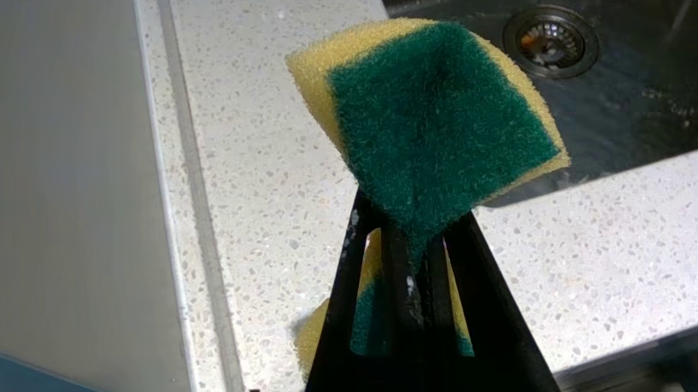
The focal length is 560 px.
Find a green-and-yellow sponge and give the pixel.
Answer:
[430, 120]

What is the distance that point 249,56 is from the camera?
1.234 feet

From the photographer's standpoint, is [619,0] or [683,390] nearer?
[619,0]

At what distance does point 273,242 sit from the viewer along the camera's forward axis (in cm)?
31.7

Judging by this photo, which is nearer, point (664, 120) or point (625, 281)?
point (625, 281)

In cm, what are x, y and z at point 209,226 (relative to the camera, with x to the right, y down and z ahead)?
(-7.9, 1.8, 31.4)

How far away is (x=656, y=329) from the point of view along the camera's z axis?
297 millimetres

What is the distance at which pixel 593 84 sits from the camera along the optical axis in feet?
2.165

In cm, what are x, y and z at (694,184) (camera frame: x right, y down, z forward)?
(21.3, -0.7, 34.2)

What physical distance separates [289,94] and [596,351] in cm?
23.7

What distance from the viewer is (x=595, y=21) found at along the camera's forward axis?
27.55 inches

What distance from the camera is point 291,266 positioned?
1.021 feet

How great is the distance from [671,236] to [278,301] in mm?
231

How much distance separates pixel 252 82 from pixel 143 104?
9.6cm

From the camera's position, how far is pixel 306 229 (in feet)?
1.054

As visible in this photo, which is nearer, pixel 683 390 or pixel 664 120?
pixel 664 120

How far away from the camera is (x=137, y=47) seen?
0.987 ft

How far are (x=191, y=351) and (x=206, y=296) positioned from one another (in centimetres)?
2.7
